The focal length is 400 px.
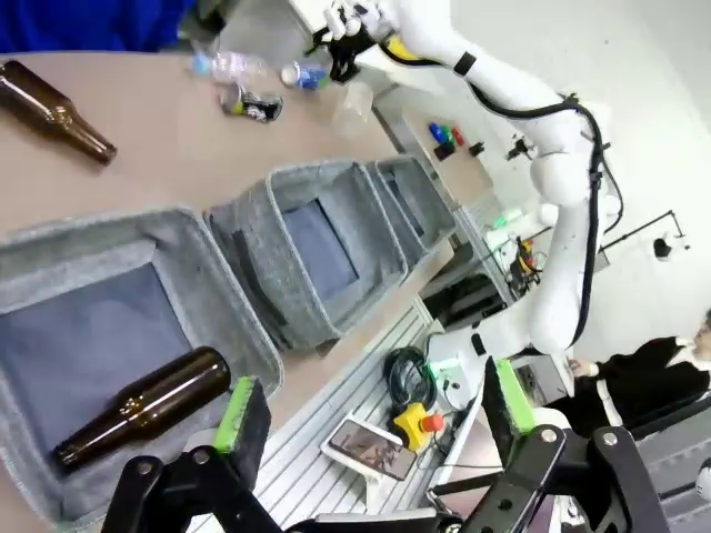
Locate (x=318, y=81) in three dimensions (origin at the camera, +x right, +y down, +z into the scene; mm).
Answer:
(-89, -456, 888)

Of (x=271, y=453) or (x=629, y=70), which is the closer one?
(x=271, y=453)

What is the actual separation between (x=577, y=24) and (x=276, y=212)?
126.90 inches

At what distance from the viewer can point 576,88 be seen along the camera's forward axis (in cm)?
256.9

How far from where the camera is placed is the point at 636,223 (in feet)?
8.79

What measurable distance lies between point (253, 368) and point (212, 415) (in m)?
0.07

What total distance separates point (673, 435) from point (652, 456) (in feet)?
0.79

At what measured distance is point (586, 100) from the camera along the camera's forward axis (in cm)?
256.3

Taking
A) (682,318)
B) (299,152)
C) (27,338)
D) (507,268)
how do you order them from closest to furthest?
1. (27,338)
2. (299,152)
3. (507,268)
4. (682,318)

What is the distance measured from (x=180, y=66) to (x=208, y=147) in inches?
7.23

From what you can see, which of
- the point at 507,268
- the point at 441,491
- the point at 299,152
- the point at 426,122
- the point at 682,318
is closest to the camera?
the point at 441,491

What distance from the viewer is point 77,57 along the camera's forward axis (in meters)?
0.42

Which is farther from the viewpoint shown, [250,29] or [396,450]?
[250,29]

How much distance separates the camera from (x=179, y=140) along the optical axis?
524mm

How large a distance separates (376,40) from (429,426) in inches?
32.37

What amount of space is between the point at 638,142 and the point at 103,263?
337.9cm

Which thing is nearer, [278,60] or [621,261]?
[278,60]

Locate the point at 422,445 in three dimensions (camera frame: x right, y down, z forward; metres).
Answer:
(0.144, 0.373, 0.805)

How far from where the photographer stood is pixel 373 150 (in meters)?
1.02

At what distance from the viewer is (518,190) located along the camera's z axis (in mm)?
3097

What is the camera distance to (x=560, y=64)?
8.397 ft

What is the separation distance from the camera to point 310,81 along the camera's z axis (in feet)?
2.81

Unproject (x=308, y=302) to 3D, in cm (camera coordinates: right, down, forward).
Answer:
(-5.5, 3.5, 46.3)
